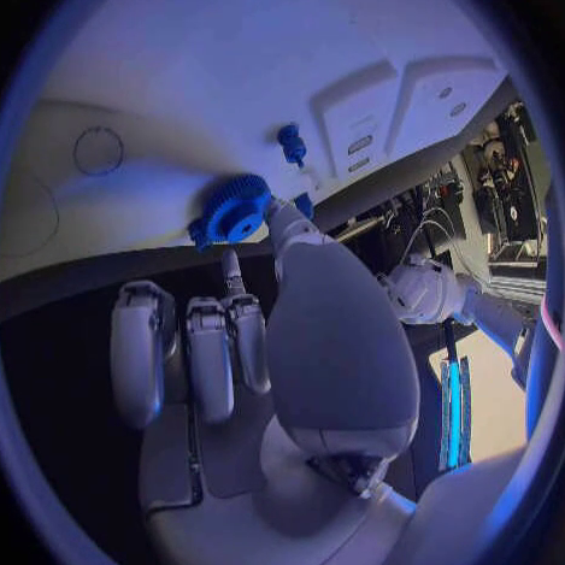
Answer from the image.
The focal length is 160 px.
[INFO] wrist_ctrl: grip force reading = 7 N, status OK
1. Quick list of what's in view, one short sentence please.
A robot hand, a second robot hand or arm at the right, some blue plastic parts including a gear, a pale table surface, and cluttered equipment in the background.
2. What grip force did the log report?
7 N
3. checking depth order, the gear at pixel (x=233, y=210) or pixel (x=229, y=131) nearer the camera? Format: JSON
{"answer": "pixel (x=229, y=131)"}
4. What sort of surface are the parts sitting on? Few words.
A smooth, pale tabletop
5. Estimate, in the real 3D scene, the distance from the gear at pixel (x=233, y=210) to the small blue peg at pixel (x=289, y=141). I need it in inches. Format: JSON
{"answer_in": 2.2}
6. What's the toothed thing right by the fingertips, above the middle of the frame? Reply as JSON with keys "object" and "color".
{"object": "gear", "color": "blue"}
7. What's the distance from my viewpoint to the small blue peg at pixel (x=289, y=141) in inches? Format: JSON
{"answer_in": 3.3}
